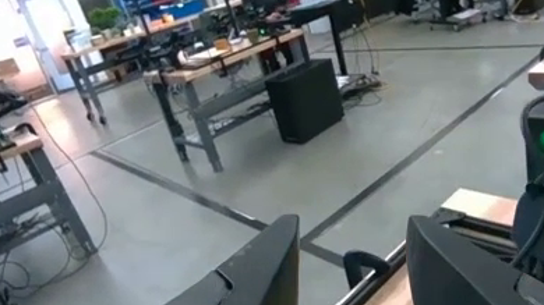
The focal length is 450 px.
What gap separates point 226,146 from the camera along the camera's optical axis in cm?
396.2

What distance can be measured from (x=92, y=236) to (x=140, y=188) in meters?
0.594

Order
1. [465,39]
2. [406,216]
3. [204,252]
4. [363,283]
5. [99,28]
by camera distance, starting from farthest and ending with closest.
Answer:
[99,28] > [465,39] > [204,252] > [406,216] > [363,283]

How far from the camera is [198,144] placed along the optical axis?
366.5 cm

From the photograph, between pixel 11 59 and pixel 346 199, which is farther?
pixel 11 59

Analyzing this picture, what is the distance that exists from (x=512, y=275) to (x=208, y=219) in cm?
290.2

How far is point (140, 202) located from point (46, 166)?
0.755 m

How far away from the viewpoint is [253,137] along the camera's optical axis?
4.000 meters

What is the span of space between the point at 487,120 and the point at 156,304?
8.069 ft

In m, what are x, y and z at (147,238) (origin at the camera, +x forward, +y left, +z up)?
(2.907, 0.771, -0.543)

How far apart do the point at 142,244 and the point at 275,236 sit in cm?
293.9

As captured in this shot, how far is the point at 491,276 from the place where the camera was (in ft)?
0.230

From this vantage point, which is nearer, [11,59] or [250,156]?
[250,156]

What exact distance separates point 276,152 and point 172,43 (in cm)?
118.3

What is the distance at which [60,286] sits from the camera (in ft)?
8.816

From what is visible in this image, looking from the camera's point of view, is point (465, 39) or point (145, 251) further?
point (465, 39)

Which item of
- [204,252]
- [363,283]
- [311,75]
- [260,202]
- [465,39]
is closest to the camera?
[363,283]

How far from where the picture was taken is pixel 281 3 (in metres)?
3.785

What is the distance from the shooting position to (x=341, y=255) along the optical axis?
2190 mm

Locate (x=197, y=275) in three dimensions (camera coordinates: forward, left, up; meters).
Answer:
(2.412, 0.385, -0.646)

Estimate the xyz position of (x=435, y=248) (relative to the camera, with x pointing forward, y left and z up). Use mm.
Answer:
(83, -31, -18)

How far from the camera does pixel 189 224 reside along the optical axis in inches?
115.17

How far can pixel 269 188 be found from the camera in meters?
3.042
